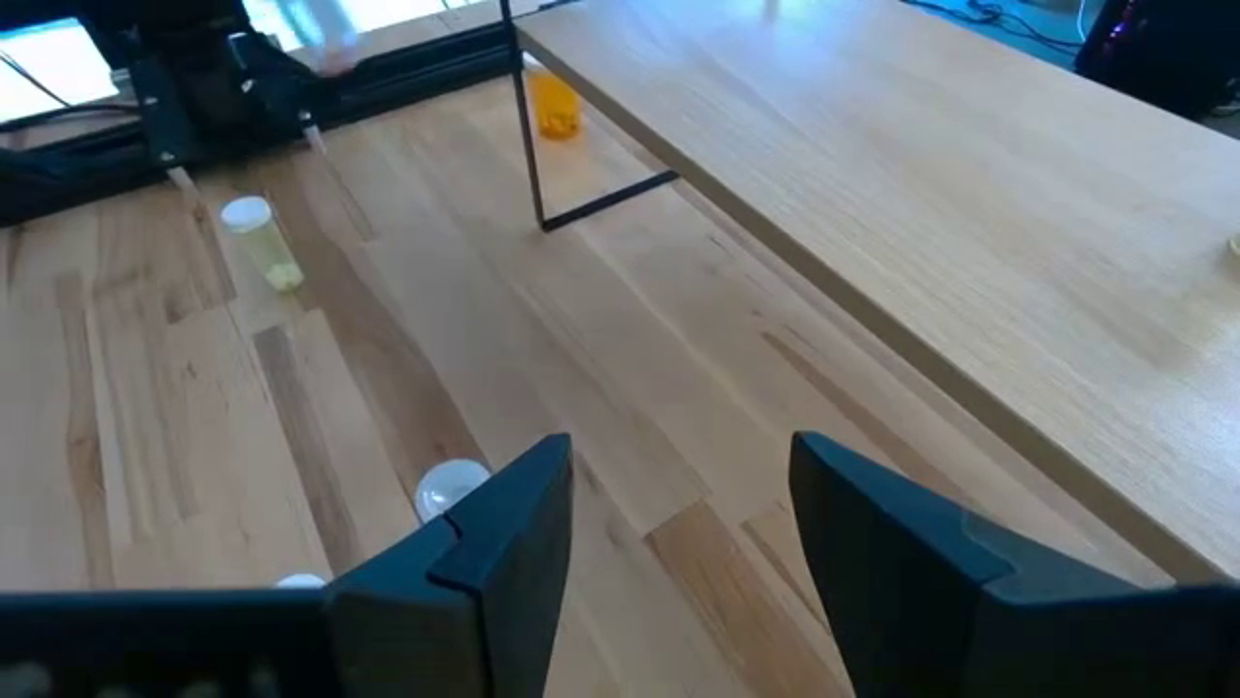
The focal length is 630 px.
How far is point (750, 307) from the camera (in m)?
0.40
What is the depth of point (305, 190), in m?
0.49
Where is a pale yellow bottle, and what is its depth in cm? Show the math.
Position in the image: (247, 216)
Endpoints: (235, 200), (299, 283)
Apparent size = √((299 − 235)² + (283 − 200)²) = 105 px
Physical size ≈ 6.3 cm
Distance from the camera = focal length × physical size ÷ apparent size = 630 × 6.3 ÷ 105 = 37.8 cm
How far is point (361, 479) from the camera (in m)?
0.33
